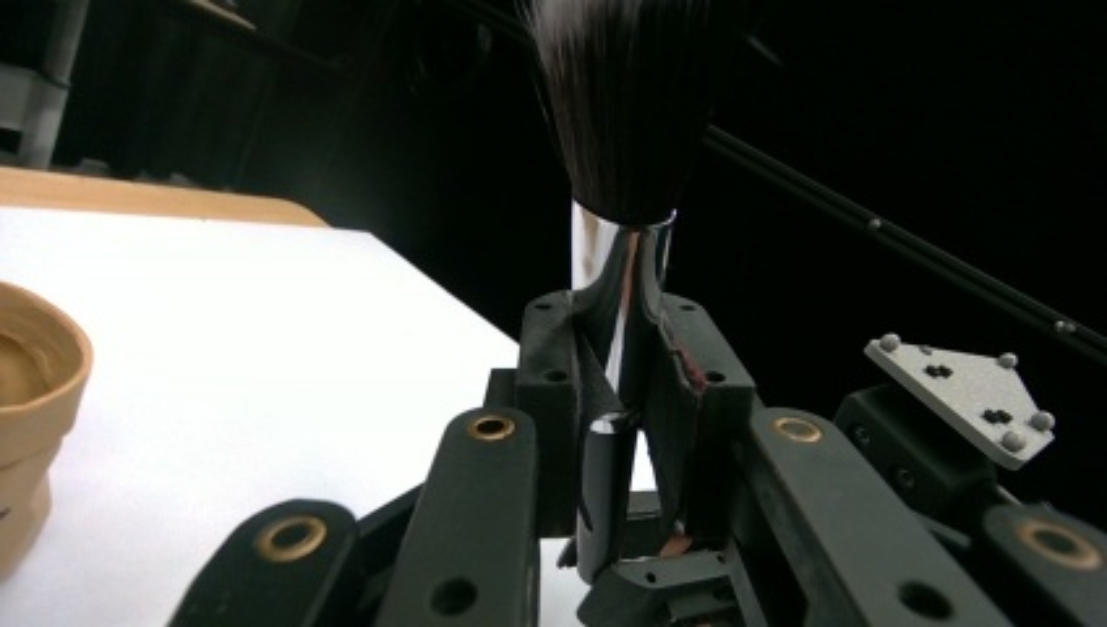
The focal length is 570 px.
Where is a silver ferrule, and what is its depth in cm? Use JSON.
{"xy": [620, 254], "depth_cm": 8.3}
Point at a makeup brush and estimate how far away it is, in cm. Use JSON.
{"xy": [633, 56], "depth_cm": 6.5}
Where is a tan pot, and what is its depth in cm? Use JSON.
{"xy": [43, 343], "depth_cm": 17.1}
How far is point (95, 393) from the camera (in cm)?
25.0
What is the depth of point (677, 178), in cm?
7.7
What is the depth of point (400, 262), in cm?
59.0
